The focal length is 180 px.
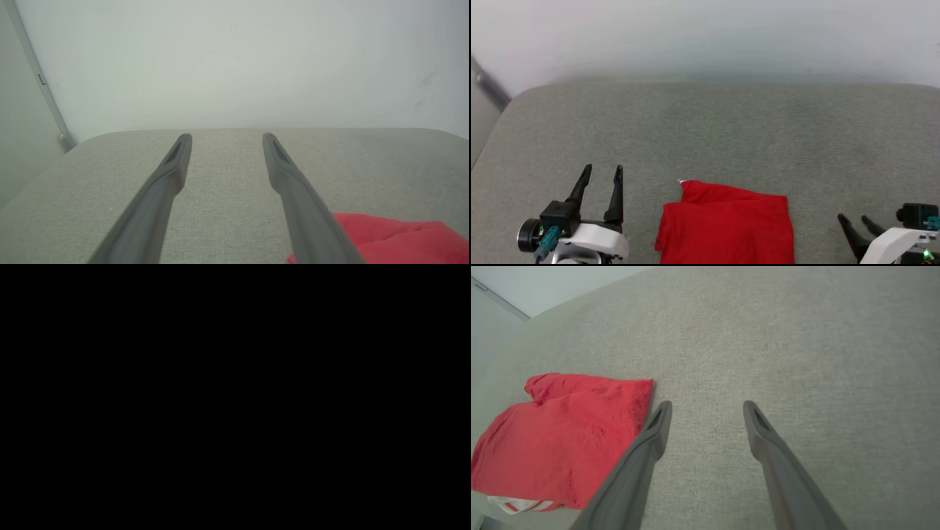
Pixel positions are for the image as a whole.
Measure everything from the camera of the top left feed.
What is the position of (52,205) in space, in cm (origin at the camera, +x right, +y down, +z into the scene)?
(-28.0, 12.4, 26.3)

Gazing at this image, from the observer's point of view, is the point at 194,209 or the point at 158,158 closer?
the point at 194,209

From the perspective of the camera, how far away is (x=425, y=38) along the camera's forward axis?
0.571 meters

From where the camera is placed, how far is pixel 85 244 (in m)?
0.210

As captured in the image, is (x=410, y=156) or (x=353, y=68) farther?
(x=353, y=68)

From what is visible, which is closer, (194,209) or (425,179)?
(194,209)

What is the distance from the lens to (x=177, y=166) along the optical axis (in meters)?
0.079

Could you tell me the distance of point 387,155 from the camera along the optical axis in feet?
1.231

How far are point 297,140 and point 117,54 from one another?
60.9 centimetres

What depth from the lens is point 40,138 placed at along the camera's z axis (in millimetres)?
598

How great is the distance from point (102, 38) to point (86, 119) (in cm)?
32.2

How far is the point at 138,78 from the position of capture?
61.1cm

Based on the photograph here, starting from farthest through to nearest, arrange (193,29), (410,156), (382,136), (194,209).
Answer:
(193,29) → (382,136) → (410,156) → (194,209)

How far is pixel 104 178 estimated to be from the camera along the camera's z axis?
0.311 m

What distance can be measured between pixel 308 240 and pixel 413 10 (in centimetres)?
83.7

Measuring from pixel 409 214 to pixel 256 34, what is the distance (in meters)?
0.548

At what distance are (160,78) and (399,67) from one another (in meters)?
0.839

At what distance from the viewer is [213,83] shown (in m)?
0.624

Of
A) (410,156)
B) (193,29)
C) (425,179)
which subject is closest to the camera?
(425,179)

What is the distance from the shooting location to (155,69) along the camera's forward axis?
0.598 meters

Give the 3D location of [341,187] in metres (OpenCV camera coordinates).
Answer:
(0.178, 0.103, 0.293)

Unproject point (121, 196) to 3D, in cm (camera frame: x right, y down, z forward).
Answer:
(-17.5, 11.1, 27.6)

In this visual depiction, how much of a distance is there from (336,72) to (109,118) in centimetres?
84.9
